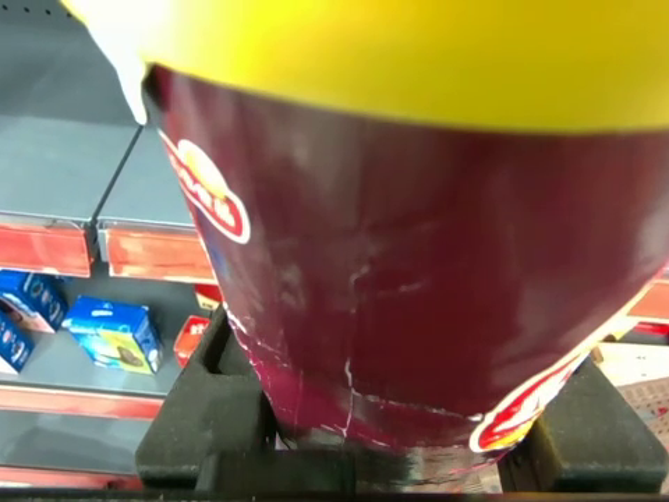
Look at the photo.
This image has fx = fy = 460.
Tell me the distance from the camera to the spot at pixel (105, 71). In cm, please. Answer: approximately 50.1cm
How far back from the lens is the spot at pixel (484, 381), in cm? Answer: approximately 6.0cm
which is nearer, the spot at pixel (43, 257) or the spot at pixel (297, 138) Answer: the spot at pixel (297, 138)
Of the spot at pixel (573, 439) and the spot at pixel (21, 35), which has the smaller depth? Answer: the spot at pixel (573, 439)
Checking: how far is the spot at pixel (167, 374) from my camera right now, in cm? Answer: approximately 69.2cm
